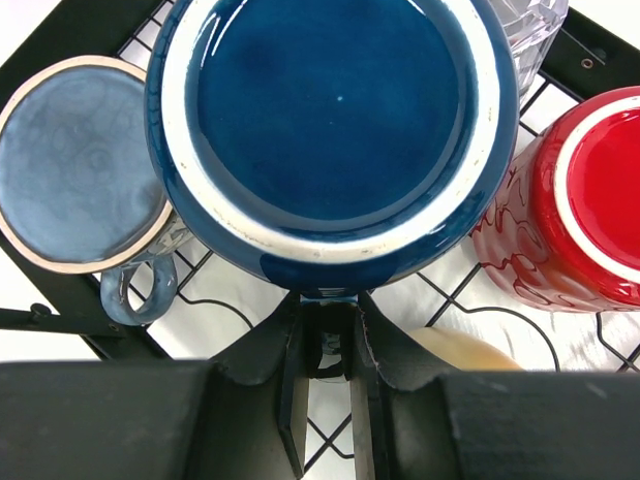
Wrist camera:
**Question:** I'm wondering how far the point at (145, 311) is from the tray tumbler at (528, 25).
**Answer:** 22.4 centimetres

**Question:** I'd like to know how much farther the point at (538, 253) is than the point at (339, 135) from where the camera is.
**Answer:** 6.7 centimetres

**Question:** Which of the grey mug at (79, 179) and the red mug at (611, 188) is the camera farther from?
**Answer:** the grey mug

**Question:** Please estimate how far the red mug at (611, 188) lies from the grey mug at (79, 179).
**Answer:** 20.8 centimetres

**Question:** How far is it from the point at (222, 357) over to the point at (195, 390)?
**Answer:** 4.9 centimetres

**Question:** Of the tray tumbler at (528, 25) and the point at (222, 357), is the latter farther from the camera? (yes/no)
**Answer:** no

